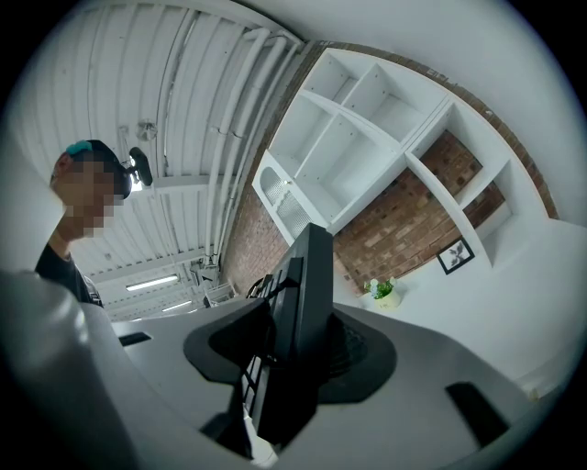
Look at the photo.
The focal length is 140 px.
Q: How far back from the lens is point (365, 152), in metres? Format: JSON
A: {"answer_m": 0.642}
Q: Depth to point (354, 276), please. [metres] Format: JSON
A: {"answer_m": 0.900}
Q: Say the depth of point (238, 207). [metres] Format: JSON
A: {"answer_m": 2.061}
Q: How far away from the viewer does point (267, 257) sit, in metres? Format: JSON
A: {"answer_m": 1.683}
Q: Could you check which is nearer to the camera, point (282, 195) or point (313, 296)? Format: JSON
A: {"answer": "point (313, 296)"}
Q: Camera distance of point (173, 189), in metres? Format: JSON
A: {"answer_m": 1.381}
